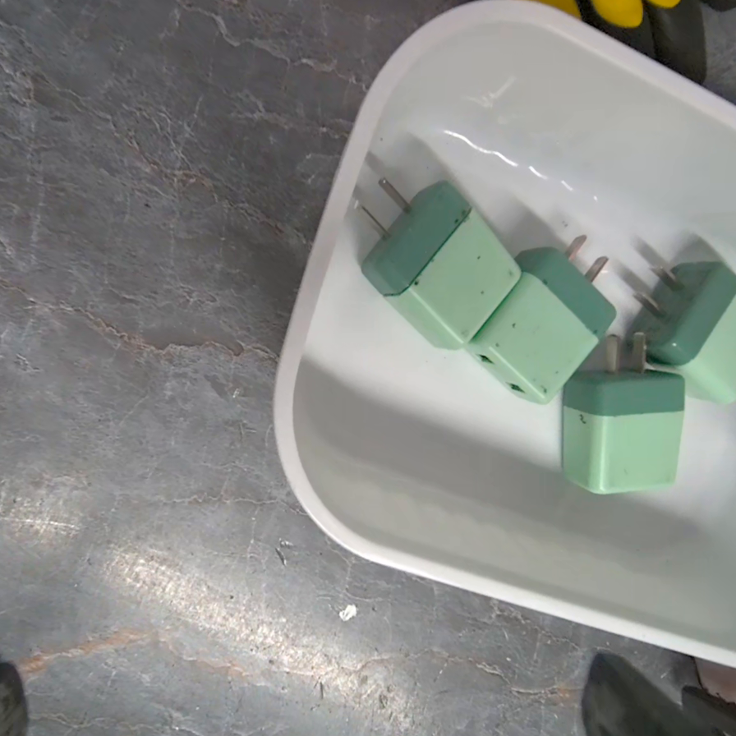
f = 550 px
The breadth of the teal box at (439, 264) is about 0.05 meters.
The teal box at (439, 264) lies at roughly 0.20 meters from the camera.
